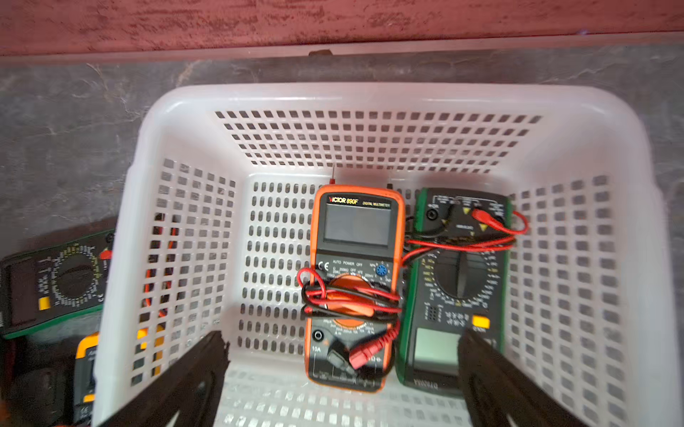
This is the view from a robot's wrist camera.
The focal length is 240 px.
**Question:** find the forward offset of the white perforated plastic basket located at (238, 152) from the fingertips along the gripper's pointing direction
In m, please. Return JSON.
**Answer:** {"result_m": 0.174}

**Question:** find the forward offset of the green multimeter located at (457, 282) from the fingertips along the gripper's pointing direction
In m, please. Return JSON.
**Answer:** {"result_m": 0.098}

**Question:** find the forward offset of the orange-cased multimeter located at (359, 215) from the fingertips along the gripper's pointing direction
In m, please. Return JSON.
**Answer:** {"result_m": 0.126}

